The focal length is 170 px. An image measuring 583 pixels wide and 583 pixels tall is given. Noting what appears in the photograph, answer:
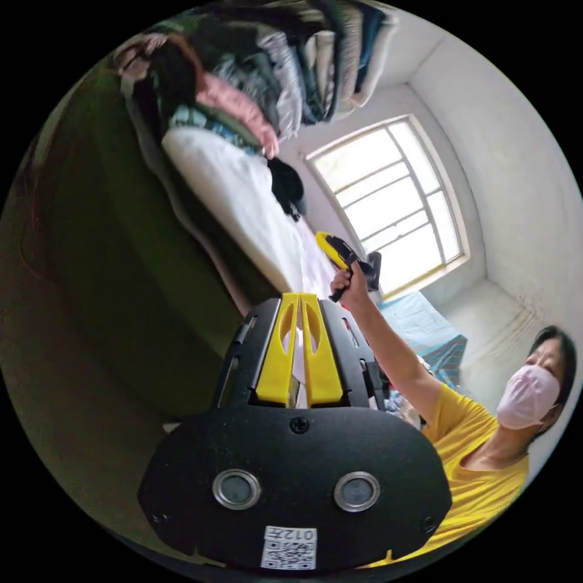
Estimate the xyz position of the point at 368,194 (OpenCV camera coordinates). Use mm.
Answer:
(1253, -1692, 2410)

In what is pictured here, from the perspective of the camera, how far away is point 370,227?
2.663 meters

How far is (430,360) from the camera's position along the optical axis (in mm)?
1621

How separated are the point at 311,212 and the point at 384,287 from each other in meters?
1.951

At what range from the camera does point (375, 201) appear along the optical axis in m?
2.448

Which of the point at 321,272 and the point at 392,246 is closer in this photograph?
the point at 321,272

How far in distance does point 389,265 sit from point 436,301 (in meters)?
1.265

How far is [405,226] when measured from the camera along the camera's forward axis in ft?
8.242

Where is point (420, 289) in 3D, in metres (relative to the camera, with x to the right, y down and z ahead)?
(2.353, -0.118, 2.675)

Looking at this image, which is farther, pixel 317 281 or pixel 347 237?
pixel 347 237

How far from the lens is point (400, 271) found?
2886mm

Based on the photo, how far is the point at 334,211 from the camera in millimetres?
2611

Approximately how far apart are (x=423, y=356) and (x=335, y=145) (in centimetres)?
330.9

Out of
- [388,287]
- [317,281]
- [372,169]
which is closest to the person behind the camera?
[317,281]

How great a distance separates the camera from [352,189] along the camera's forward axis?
7.984ft

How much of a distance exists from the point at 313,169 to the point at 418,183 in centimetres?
183.0

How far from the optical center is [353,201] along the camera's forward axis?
2518mm

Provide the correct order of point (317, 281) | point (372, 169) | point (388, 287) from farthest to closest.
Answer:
point (388, 287), point (372, 169), point (317, 281)

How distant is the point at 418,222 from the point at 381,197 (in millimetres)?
832

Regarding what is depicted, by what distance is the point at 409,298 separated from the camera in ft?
8.566

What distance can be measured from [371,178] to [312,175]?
3.229 ft

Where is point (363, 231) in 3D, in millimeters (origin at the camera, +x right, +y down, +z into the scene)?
(1213, -1124, 2726)

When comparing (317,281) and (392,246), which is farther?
(392,246)
